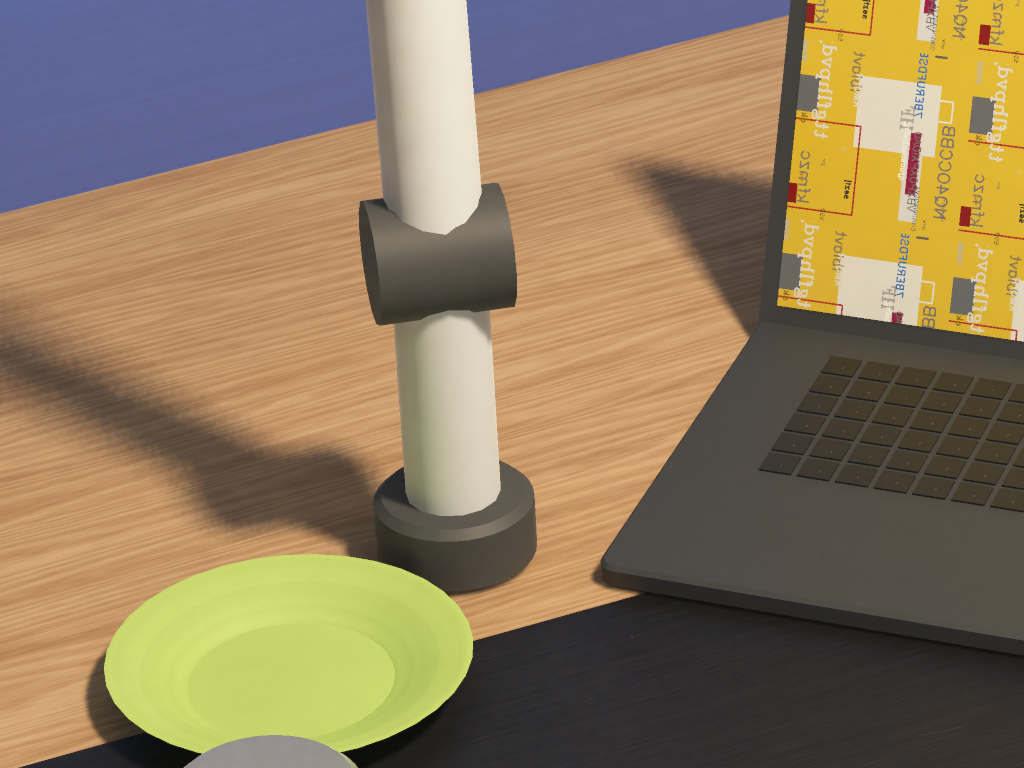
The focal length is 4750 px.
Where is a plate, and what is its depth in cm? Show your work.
Position in the image: (289, 653)
Opposite edges: (106, 656), (472, 650)
Span in the image = sqrt((472 - 106)**2 + (656 - 650)**2) = 366 px
Physical span ~ 16.5 cm
Distance from the camera = focal length * physical span / span in the image = 4750 * 16.5 / 366 = 214.1 cm
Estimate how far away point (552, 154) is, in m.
2.571
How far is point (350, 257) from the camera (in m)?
2.483
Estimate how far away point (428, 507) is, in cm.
219.4
